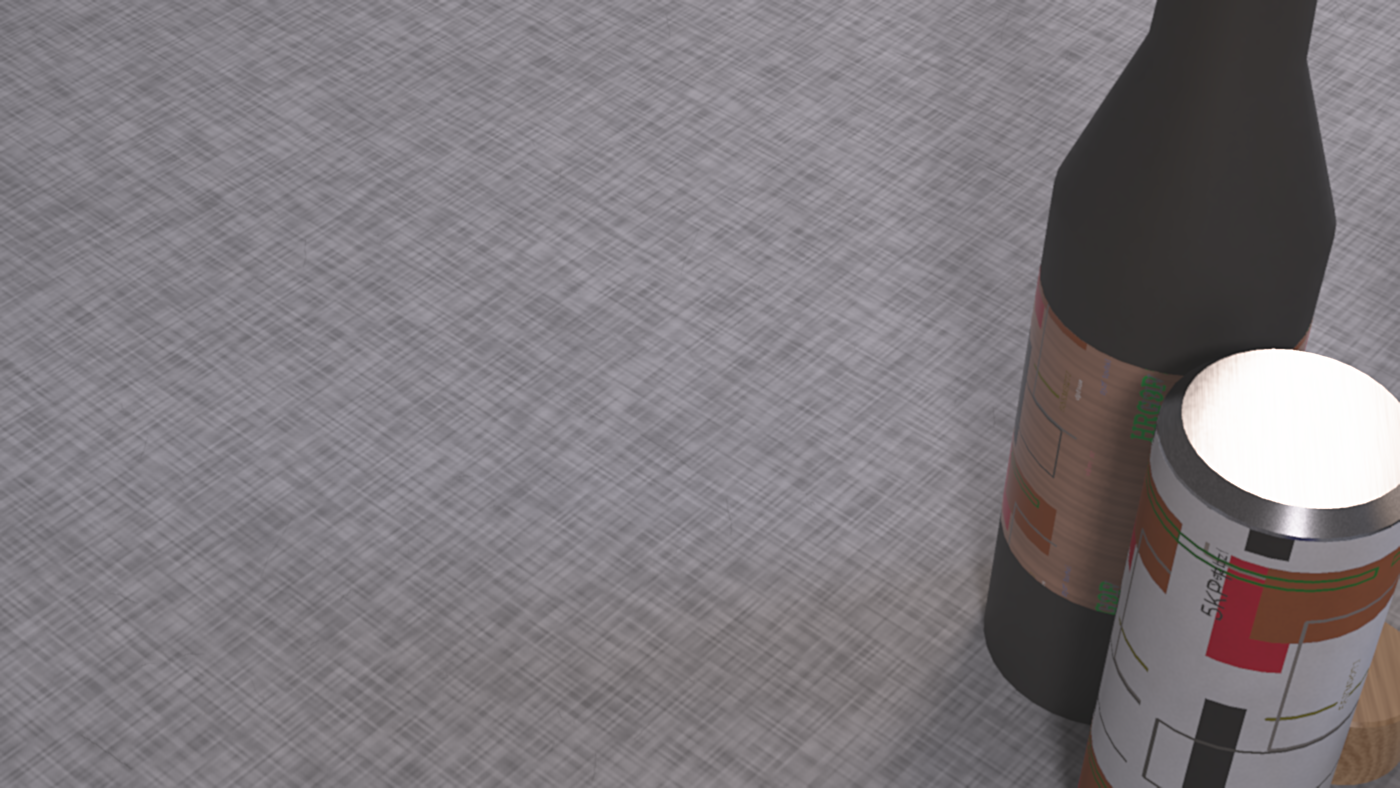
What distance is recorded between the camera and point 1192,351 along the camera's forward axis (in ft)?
1.61

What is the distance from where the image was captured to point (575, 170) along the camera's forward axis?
732mm

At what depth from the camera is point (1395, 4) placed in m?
0.81

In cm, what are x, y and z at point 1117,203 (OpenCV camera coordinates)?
(8.6, -3.9, 48.1)

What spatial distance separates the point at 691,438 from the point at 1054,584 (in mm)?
132

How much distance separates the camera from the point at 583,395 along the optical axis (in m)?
0.66

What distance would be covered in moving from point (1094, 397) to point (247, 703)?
21.8cm

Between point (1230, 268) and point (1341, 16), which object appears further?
point (1341, 16)

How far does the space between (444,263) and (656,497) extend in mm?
116

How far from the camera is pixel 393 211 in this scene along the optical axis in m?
0.71

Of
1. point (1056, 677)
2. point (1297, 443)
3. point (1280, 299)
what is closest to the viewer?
point (1297, 443)

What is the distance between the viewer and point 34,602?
593mm

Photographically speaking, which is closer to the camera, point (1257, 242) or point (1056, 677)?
point (1257, 242)

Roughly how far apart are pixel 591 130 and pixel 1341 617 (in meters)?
0.36

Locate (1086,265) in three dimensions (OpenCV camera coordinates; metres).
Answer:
(0.081, -0.027, 0.491)

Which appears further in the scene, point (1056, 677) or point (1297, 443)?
point (1056, 677)

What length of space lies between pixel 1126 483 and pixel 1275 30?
0.366 ft

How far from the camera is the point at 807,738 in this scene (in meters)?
0.57

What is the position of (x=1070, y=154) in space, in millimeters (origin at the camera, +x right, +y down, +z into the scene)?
(79, -51, 501)

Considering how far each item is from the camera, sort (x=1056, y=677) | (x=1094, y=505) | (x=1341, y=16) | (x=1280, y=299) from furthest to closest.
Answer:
(x=1341, y=16) → (x=1056, y=677) → (x=1094, y=505) → (x=1280, y=299)

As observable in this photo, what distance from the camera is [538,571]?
1.986ft

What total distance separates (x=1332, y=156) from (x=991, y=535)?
212 mm

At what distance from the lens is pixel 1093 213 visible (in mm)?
486
